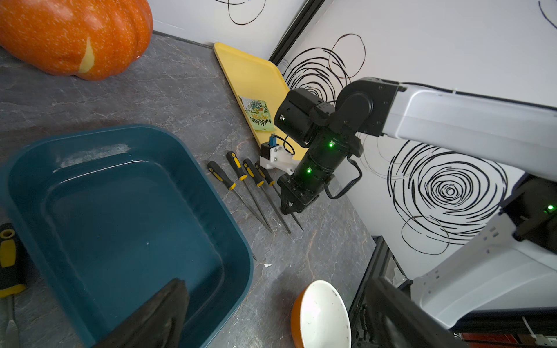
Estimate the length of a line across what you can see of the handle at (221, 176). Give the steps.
Real size ≈ 6.3 cm
Opposite edges: (208, 162), (233, 188)
Size in the image = √((233 - 208)² + (188 - 162)²) = 36 px
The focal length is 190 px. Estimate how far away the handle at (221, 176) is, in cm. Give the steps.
Depth = focal length · real size / size in the image = 190 · 6.3 / 36 = 33.2 cm
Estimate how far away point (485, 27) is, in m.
0.441
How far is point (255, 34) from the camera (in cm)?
63.4
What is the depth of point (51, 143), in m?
0.188
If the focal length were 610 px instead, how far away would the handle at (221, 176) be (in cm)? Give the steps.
Depth = focal length · real size / size in the image = 610 · 6.3 / 36 = 106.8 cm
